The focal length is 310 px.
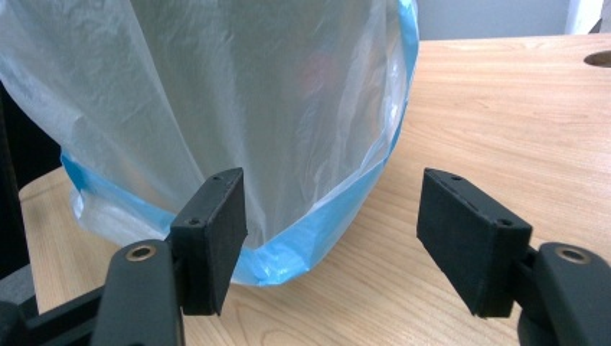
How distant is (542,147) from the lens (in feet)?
0.769

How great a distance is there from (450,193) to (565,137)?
221 mm

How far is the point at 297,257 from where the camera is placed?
0.166 metres

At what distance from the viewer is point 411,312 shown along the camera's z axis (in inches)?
6.27

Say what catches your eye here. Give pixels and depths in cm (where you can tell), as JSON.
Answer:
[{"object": "bag", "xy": [252, 92]}, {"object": "bench", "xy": [519, 114], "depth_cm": 27.8}]

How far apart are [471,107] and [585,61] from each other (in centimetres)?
14.3

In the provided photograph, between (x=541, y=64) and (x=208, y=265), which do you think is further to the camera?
(x=541, y=64)

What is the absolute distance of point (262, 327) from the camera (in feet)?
0.566

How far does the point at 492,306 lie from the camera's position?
76 millimetres

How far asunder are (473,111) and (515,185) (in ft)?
0.376

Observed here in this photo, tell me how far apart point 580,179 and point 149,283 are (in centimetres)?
25.1

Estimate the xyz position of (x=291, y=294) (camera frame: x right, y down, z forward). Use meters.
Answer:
(-0.008, 0.073, 0.186)

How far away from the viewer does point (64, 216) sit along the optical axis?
34.3 cm

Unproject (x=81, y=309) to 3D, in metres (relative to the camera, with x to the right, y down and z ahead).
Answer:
(-0.049, 0.030, 0.068)

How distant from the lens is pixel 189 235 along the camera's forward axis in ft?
0.246

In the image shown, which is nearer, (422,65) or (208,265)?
(208,265)

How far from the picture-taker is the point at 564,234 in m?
0.173

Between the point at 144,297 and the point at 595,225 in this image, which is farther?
the point at 595,225
